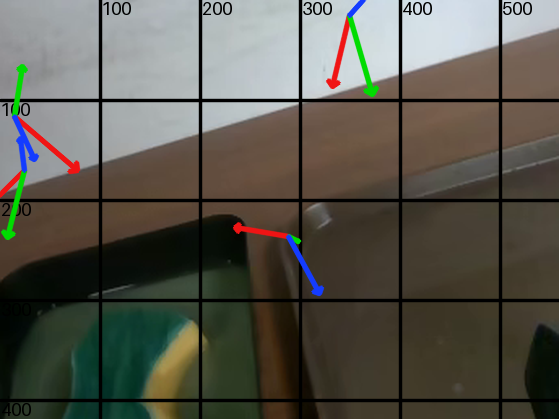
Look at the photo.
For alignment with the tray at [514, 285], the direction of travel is right.
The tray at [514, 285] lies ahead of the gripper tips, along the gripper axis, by 182 mm.
